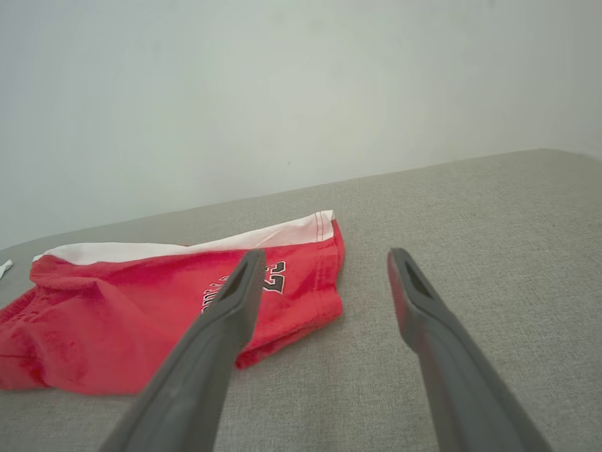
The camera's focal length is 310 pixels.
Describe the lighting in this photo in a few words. Soft, even and slightly dim.
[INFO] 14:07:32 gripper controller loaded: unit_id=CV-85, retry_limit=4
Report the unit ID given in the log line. The unit ID is CV-85.
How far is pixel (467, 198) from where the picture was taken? Approximately 0.318 m
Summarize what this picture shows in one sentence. A red and white piece of fabric with dark lettering lies on a grey surface in front of a plain pale wall, with two dark gripper fingers in the foreground.
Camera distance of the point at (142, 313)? Approximately 0.228 m
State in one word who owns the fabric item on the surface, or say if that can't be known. Unknown
